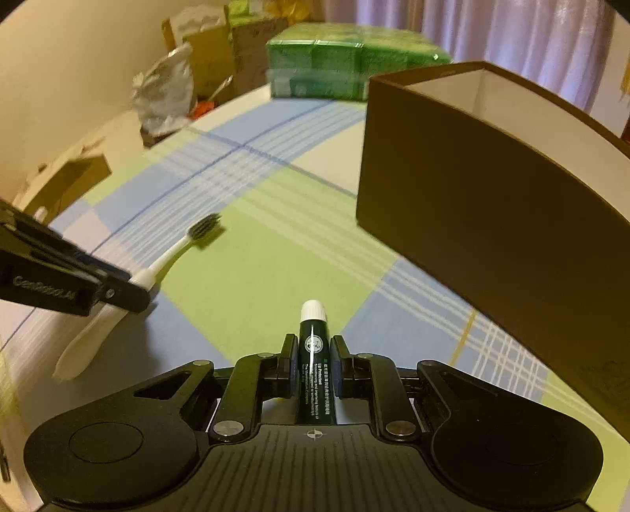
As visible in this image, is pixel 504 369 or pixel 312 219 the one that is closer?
pixel 504 369

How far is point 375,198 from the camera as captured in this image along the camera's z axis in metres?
0.205

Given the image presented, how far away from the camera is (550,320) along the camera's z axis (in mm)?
141

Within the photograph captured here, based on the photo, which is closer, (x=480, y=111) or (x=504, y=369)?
(x=504, y=369)

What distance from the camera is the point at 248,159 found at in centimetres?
29.1

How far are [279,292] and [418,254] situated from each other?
0.103 metres

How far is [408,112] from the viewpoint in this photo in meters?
0.140

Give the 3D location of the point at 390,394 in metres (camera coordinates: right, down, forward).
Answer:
(0.020, 0.031, 0.070)

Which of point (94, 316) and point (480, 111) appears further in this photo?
point (480, 111)

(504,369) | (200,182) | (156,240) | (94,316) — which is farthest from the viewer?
(200,182)

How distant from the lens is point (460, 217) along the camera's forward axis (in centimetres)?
16.0

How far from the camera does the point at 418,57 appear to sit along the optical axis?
30.6 centimetres

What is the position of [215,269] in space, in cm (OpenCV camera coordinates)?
(-7.1, -0.2, 20.4)

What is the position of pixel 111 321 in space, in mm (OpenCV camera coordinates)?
(-148, 35, 176)

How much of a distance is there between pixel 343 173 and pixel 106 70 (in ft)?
5.084

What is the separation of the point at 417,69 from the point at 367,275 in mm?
154

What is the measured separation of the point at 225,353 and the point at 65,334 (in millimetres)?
143

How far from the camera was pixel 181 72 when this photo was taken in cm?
79.8

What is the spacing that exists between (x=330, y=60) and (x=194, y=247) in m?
0.318

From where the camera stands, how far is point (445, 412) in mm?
61

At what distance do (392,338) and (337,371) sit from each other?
0.275ft

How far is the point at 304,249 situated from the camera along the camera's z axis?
0.707 feet

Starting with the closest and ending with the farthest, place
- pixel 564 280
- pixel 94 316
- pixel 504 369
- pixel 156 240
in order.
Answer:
pixel 564 280 → pixel 504 369 → pixel 94 316 → pixel 156 240
